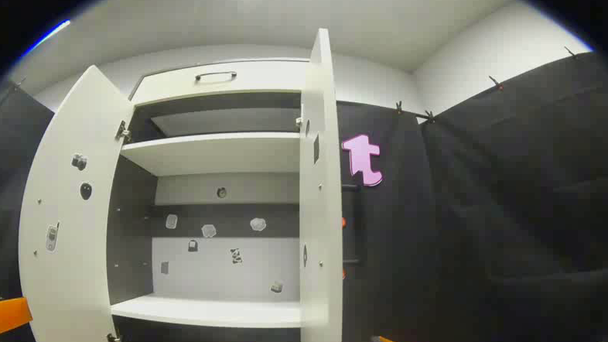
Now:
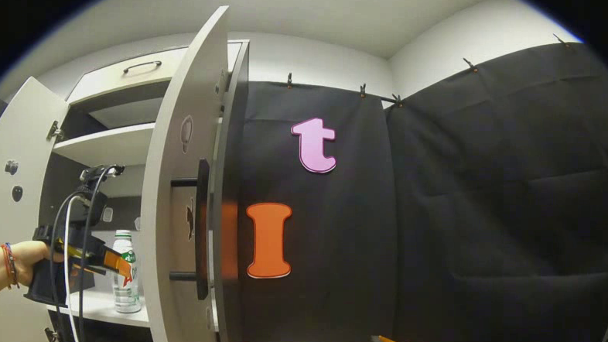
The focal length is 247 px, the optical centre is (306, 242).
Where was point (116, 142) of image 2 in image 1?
[194, 149]
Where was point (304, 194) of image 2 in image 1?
[357, 206]
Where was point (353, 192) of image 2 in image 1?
[399, 203]
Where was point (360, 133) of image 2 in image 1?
[401, 148]
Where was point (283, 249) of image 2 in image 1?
[343, 256]
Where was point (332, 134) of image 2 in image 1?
[377, 149]
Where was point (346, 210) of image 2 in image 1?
[394, 219]
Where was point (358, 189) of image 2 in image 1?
[403, 201]
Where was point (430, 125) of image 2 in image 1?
[462, 140]
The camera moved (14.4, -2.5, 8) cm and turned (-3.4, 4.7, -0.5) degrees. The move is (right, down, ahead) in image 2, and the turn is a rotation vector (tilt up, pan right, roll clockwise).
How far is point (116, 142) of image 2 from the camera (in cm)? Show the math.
Match in image 1: (194, 149)
Lens distortion: too large to triangulate
Depth ≈ 44.2 cm
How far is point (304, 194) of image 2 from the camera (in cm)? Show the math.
Match in image 1: (357, 206)
Lens distortion: too large to triangulate
Depth ≈ 98.0 cm
